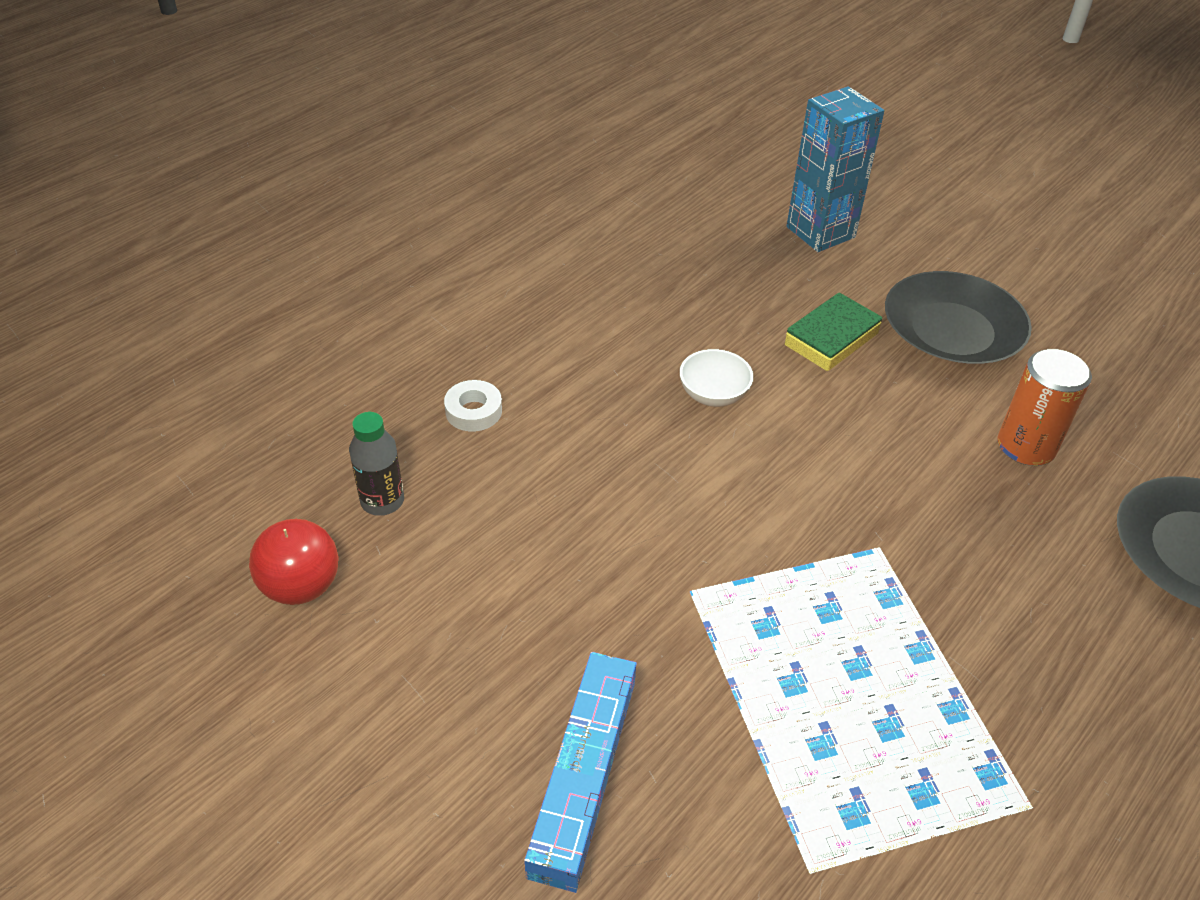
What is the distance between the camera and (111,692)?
1.013 m

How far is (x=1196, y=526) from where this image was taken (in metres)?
1.171

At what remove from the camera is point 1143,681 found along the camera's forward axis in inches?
41.05

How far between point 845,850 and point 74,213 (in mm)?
1295

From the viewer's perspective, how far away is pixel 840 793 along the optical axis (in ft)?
3.145

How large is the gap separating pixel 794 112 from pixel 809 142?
357 millimetres

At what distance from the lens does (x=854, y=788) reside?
3.156 feet

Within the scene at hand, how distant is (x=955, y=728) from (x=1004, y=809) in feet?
0.267

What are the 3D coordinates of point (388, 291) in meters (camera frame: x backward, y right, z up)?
(-1.421, -0.273, 0.205)

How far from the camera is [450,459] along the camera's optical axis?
1.221m

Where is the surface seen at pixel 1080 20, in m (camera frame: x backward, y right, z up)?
(-1.904, 0.831, 0.743)

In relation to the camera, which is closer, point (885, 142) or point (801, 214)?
point (801, 214)

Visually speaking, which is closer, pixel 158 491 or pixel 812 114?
pixel 158 491

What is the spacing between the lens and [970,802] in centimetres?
95.5

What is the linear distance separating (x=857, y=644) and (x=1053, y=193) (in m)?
0.885

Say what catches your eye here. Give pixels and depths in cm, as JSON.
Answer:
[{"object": "sponge", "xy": [833, 331], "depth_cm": 134.3}, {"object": "plate", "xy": [958, 317], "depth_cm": 140.2}]

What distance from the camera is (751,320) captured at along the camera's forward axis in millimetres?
1396

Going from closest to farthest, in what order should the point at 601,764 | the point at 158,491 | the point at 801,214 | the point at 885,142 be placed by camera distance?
the point at 601,764, the point at 158,491, the point at 801,214, the point at 885,142
